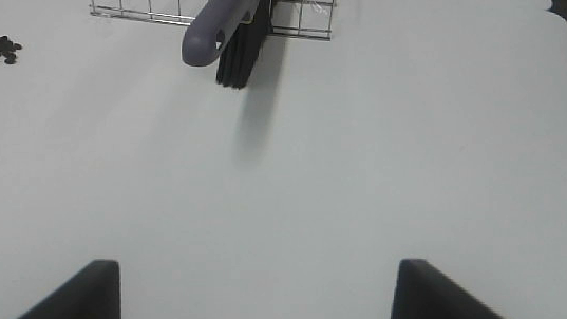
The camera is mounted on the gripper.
Operator: Which way — left or right — should the gripper slide to avoid the handle seen at 233,2?
Robot: right
Operator: Would you say the claw sits to the left of the brush seen at 229,30? Return a boolean.
Robot: false
